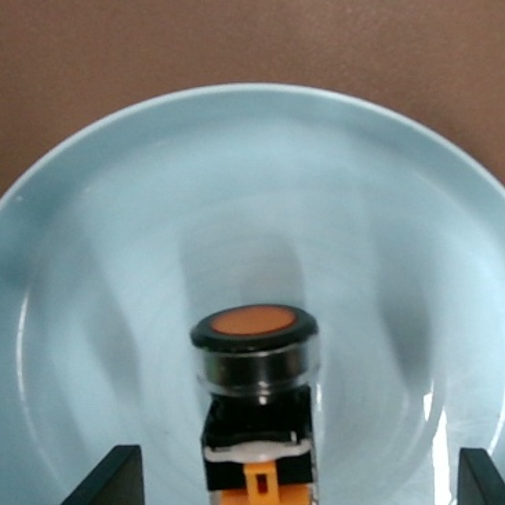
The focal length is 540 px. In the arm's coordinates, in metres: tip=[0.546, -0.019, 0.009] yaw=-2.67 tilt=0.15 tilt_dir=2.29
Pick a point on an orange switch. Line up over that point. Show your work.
Orange switch: pixel (255, 421)
Going straight down, the gripper lands at: (300, 477)
Error right in the image ≈ -0.011 m
Error up in the image ≈ 0.029 m
Image right, in the arm's axes = (cos(yaw), sin(yaw)) = (cos(-2.67), sin(-2.67)) = (-0.891, -0.454)
Image up, in the arm's axes = (-sin(yaw), cos(yaw)) = (0.454, -0.891)
Move = error right × image right + error up × image up = -0.011 × (-0.891, -0.454) + 0.029 × (0.454, -0.891) = (0.023, -0.021) m
New position = tip + move = (0.546, -0.019) + (0.023, -0.021) = (0.569, -0.040) m
Distance to move = √(0.023² + (-0.021)²) = 0.031 m
Lined up before the move (within 0.02 m)? 0.031 ≥ 0.02, so no
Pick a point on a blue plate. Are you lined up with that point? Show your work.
Blue plate: pixel (95, 283)
Going straight down, the gripper lands at: (300, 477)
Error right in the image ≈ -0.060 m
Error up in the image ≈ 0.060 m
Image right, in the arm's axes = (cos(yaw), sin(yaw)) = (cos(-2.67), sin(-2.67)) = (-0.891, -0.454)
Image up, in the arm's axes = (-sin(yaw), cos(yaw)) = (0.454, -0.891)
Move = error right × image right + error up × image up = -0.060 × (-0.891, -0.454) + 0.060 × (0.454, -0.891) = (0.081, -0.026) m
New position = tip + move = (0.546, -0.019) + (0.081, -0.026) = (0.627, -0.045) m
Distance to move = √(0.081² + (-0.026)²) = 0.085 m
Lined up (within 0.02 m)? 0.085 ≥ 0.02, so no
